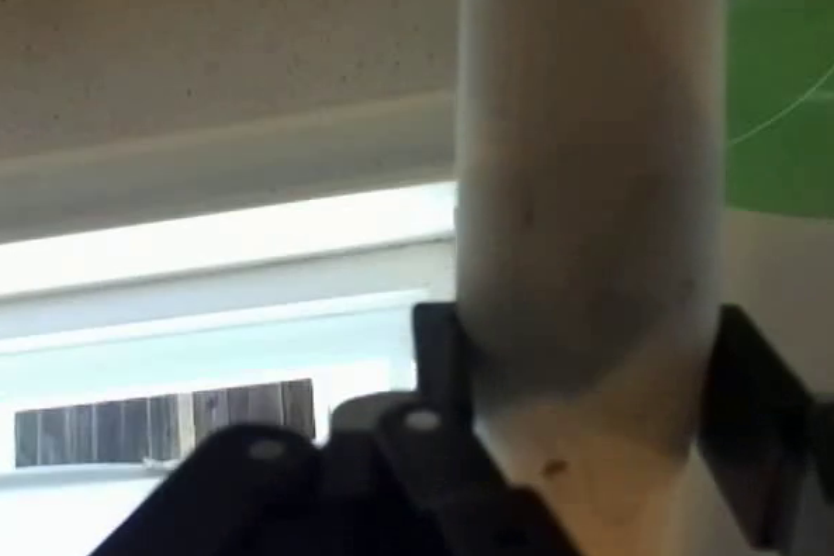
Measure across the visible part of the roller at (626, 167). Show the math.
Actual span ≈ 3.7 cm
Edge pixels: (456, 164), (722, 169)
Span in pixels = √((722 - 456)² + (169 - 164)²) = 266 px
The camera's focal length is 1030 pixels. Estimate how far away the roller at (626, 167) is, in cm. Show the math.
Distance = focal length × actual span / span in pixels = 1030 × 3.7 / 266 = 14.3 cm
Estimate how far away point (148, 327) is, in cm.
66.9
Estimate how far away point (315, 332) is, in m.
0.668
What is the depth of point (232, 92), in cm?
60.0
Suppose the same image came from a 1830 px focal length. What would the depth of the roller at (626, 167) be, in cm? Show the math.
Distance = focal length × actual span / span in pixels = 1830 × 3.7 / 266 = 25.5 cm
